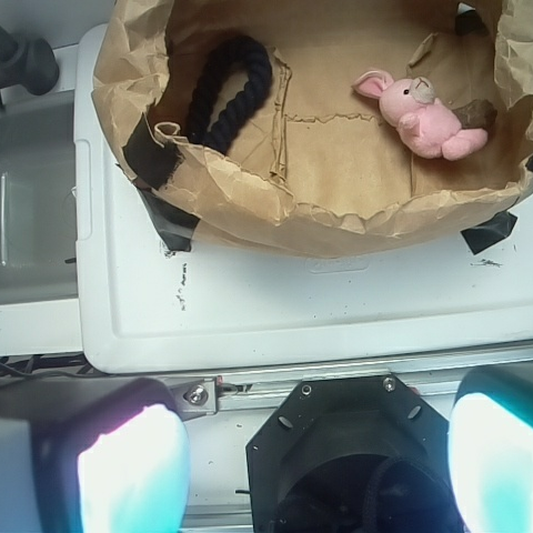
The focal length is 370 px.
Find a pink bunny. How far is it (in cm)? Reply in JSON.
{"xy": [429, 128], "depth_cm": 24.6}
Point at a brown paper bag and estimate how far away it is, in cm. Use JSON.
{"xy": [318, 180], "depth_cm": 28.3}
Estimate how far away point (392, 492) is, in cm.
19.5
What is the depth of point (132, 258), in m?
0.285
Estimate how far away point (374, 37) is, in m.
0.287
